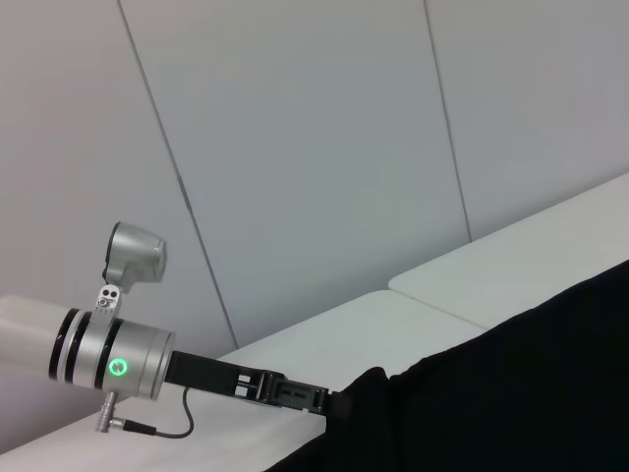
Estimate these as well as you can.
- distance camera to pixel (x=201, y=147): 74 cm
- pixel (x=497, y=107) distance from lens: 89 cm
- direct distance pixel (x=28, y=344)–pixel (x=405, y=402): 30 cm
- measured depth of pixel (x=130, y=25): 68 cm
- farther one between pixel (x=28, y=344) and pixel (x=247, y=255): Pixel (x=247, y=255)
